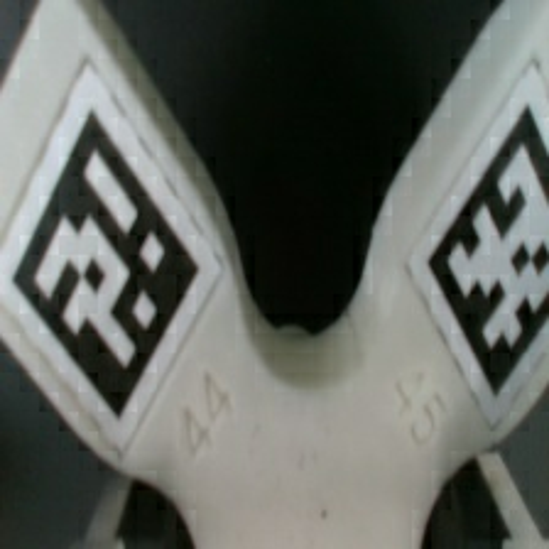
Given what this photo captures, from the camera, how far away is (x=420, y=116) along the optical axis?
9.7cm

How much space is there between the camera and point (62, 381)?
0.06 meters

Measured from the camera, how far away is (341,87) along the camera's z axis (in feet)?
0.31

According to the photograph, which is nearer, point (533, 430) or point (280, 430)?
point (280, 430)

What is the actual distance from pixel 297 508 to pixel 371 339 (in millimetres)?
21

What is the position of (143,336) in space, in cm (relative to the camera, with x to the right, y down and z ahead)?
(-2.1, 0.6, 6.2)

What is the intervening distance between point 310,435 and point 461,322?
26 mm

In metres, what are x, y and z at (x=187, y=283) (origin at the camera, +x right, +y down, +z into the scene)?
(-0.014, 0.001, 0.060)

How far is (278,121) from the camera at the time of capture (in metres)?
0.10

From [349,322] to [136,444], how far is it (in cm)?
3.8

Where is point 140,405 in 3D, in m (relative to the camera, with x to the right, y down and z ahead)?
(-0.022, 0.012, 0.063)

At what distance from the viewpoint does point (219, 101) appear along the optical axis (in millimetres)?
94

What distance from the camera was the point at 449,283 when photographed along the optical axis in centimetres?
6.0

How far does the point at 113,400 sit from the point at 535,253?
6.8cm

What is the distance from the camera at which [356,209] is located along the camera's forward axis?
10.0 cm

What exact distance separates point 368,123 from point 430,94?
1.5 cm

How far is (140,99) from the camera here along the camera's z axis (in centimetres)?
5.8

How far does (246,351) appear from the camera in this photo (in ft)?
0.20

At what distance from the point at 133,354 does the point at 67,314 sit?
0.01 metres

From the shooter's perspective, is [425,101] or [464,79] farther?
[425,101]

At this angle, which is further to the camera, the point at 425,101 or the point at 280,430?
the point at 425,101
